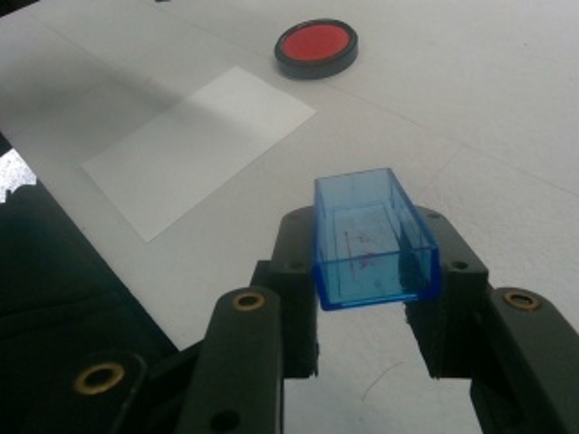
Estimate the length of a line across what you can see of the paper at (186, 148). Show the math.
True size ~ 14.7 cm
Edges: (114, 204), (269, 85)
Apparent size = sqrt((269 - 114)**2 + (204 - 85)**2) = 195 px
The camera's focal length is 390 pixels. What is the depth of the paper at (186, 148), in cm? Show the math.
Depth = focal length * true size / apparent size = 390 * 14.7 / 195 = 29.4 cm
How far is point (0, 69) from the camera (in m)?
0.397
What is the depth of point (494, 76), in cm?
28.3
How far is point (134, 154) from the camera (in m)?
0.290
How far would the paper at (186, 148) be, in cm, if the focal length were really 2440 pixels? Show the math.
Depth = focal length * true size / apparent size = 2440 * 14.7 / 195 = 183.9 cm
